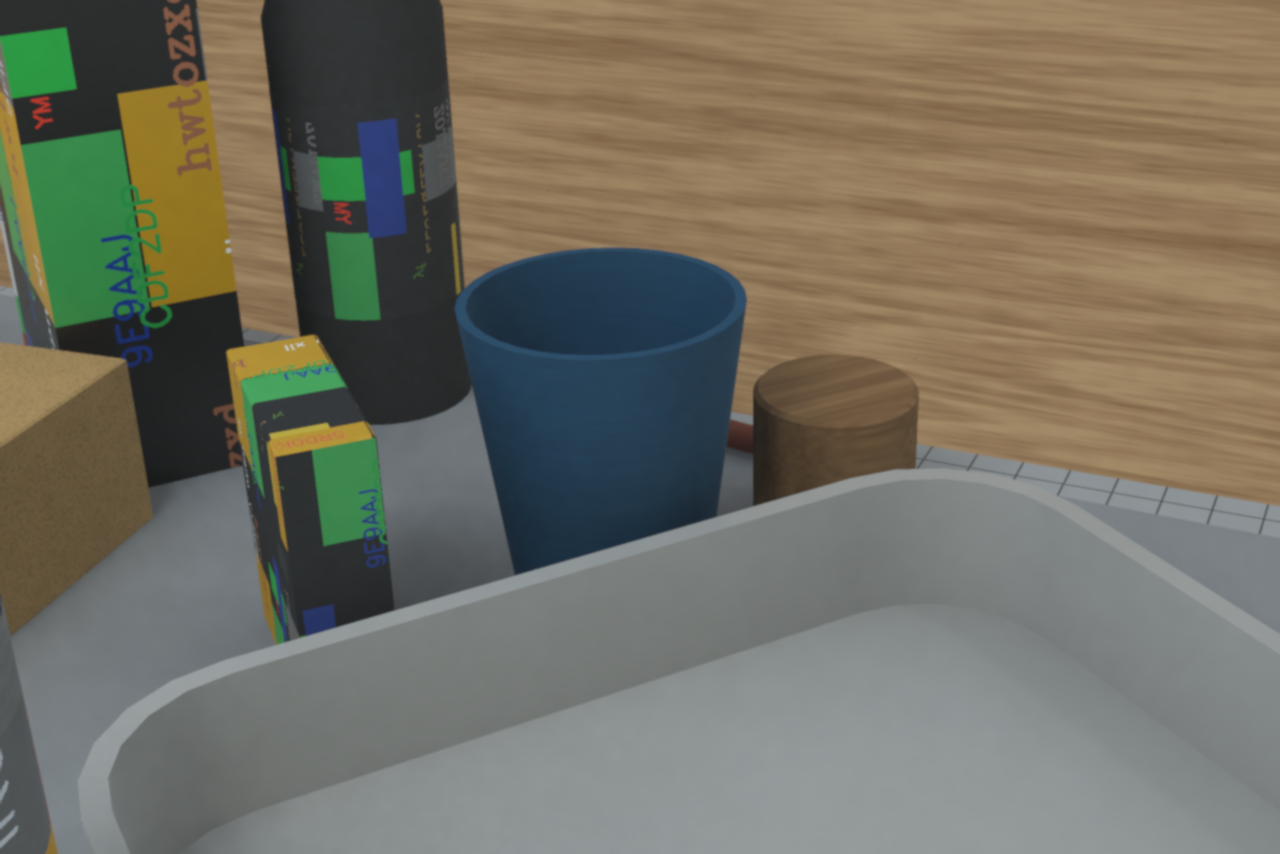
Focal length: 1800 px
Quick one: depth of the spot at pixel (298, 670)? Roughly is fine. 0.43 metres from the camera.
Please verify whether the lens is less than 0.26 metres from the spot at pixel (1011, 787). No
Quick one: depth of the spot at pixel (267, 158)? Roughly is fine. Its depth is about 1.12 metres.
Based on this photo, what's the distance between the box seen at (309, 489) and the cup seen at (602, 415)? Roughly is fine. I get 0.08 metres.
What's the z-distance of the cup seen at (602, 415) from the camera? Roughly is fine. It's about 0.46 metres away.
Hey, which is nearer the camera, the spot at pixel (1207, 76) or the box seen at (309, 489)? The box seen at (309, 489), by the look of it.
